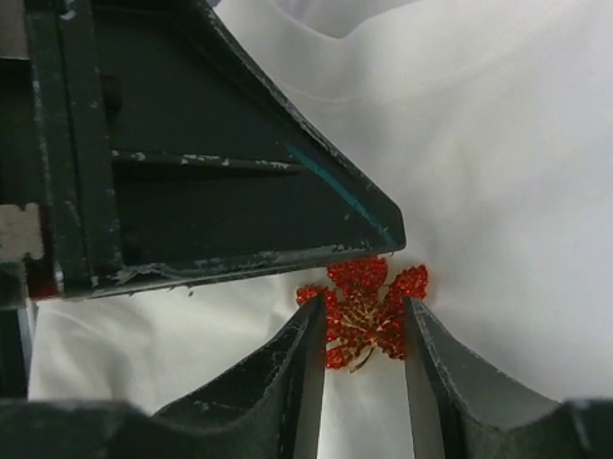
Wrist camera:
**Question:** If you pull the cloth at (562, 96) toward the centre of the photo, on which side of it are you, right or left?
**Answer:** Left.

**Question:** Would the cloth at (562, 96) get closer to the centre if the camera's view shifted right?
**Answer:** Yes.

